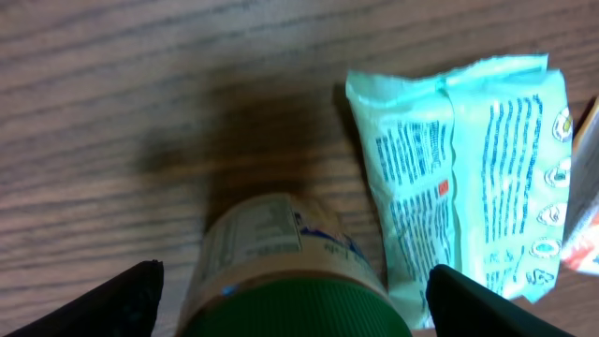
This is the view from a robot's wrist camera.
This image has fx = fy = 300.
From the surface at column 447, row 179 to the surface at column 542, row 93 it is 41 millimetres.
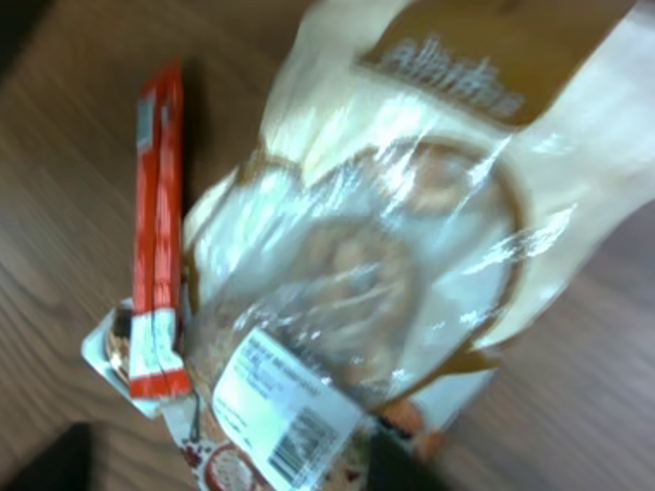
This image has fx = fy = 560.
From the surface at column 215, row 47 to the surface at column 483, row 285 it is 169 millimetres.
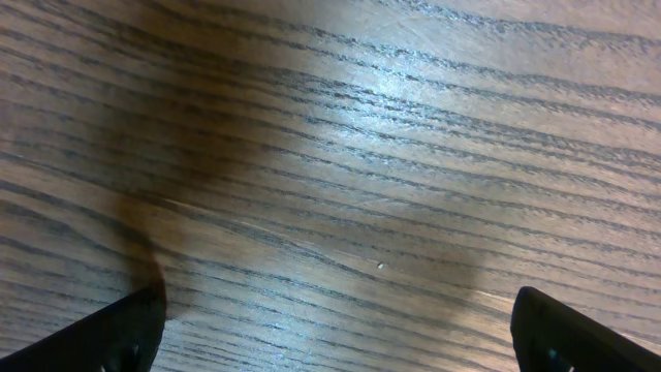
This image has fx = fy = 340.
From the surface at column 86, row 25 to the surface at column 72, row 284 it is 69 millimetres.
